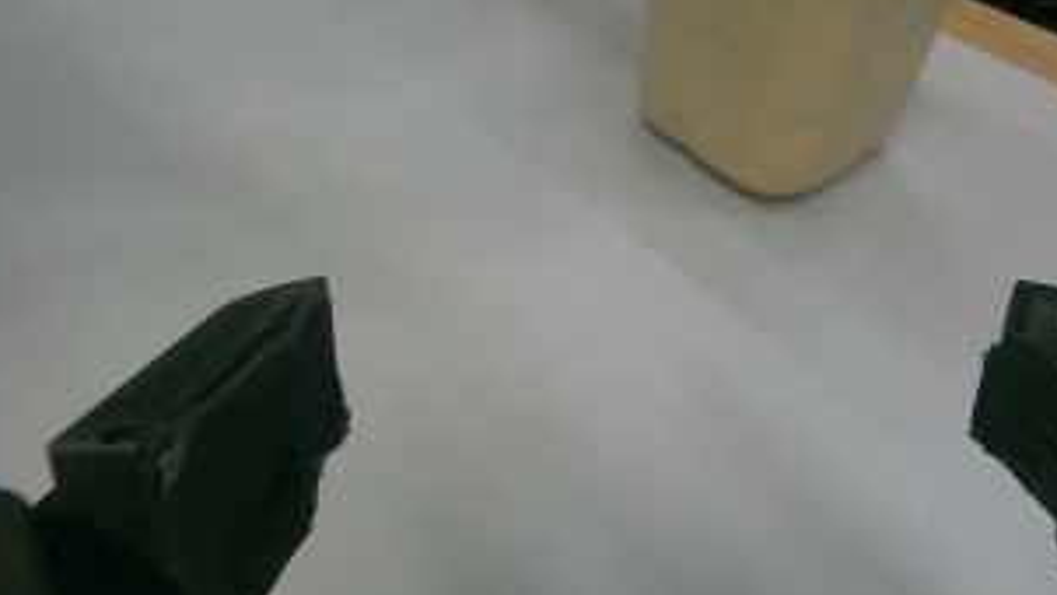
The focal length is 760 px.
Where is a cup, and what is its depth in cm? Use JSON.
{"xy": [803, 15], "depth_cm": 22.2}
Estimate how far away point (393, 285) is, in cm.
24.0
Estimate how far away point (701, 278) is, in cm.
25.1
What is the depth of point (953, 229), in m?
0.28
